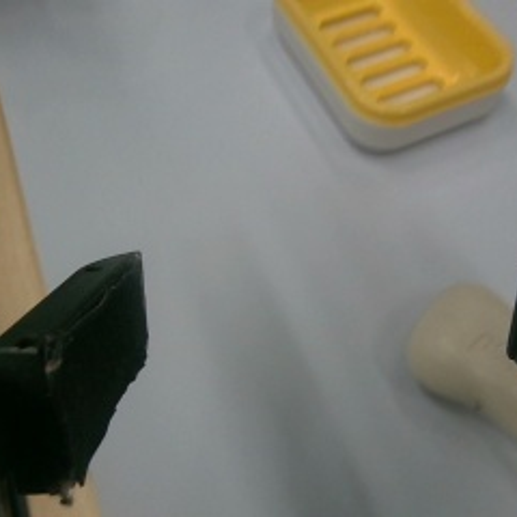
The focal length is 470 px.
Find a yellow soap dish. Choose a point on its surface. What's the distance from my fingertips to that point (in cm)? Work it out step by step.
Where the fingertips would meet: at (318, 285), depth ≈ 11.2 cm
Yellow soap dish: at (403, 59), depth ≈ 27.4 cm
Ahead = object depth - fingertip depth = 27.4 - 11.2 = 16.2 cm
Right of the fingertips ≈ 6.3 cm
Down from the fingertips ≈ -12.3 cm
Total distance = √(ahead² + right² + down²) = √(16.2² + 6.3² + (-12.3)²) = 21.3 cm
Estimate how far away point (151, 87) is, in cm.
27.9
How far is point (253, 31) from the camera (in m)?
0.30
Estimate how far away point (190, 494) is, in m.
0.18
